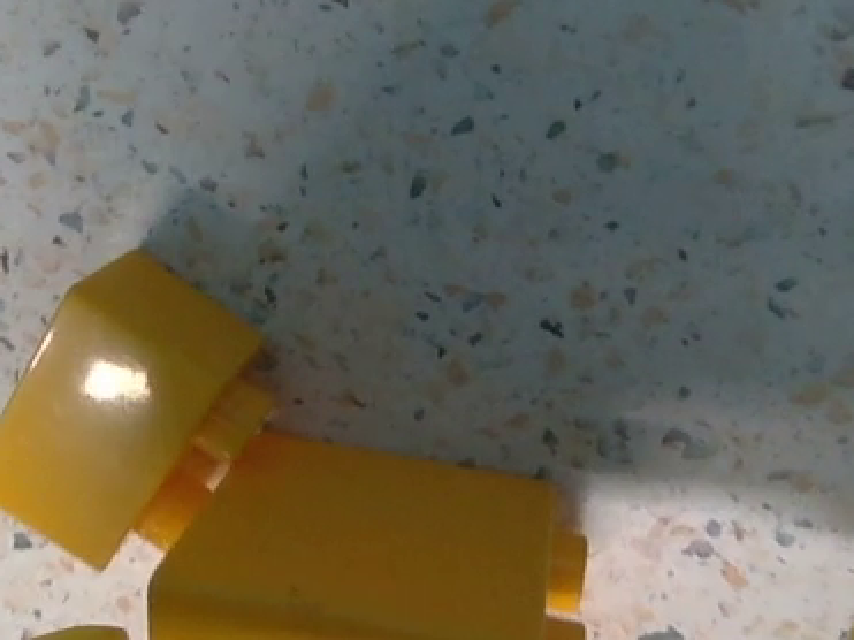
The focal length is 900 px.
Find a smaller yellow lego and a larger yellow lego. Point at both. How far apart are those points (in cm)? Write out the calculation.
Smaller yellow lego: at (100, 410), depth ~ 9.9 cm
Larger yellow lego: at (360, 618), depth ~ 8.7 cm
Gap in the image plane ~ 3.6 cm
Depth gap = 9.9 - 8.7 = 1.2 cm
Straight-line distance = sqrt(gap in the image plane**2 + depth gap**2) = sqrt(3.6**2 + 1.2**2) = 3.8 cm
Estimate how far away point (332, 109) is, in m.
0.099
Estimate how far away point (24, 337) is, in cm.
11.4
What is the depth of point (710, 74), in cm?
9.2
